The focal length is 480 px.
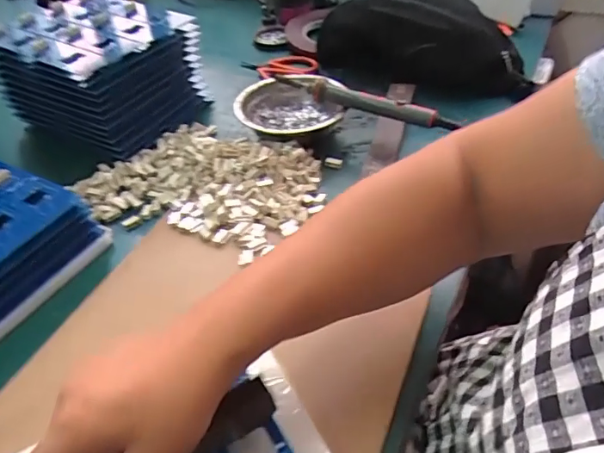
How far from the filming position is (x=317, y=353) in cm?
34.8

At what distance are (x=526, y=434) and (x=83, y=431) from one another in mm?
195

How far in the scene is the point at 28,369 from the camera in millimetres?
355

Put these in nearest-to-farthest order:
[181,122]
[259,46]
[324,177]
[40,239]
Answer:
1. [40,239]
2. [324,177]
3. [181,122]
4. [259,46]

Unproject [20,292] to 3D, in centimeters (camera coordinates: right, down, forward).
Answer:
(-23.3, 5.4, 40.0)

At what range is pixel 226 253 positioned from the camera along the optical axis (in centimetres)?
43.6

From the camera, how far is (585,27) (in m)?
0.700

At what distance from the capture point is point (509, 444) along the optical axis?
20.0 cm

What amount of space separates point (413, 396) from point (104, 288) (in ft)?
0.903

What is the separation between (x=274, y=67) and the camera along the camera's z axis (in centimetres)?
65.1

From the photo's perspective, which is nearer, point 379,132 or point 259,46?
point 379,132

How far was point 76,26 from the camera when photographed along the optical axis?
53.7 cm

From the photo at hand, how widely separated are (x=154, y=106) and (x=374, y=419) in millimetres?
409

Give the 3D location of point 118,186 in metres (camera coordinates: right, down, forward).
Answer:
(-0.192, -0.042, 0.506)

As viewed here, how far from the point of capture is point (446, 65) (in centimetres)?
56.7

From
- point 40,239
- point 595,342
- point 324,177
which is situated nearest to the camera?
point 595,342

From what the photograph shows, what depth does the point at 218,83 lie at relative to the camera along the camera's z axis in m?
0.628

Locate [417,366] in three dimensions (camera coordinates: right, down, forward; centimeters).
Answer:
(8.5, 10.3, 35.6)

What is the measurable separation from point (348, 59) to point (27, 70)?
1.236 feet

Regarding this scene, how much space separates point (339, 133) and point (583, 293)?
0.390m

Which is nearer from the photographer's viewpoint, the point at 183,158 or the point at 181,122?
the point at 183,158

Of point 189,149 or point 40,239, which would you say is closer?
point 40,239

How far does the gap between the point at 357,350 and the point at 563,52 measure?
610 mm
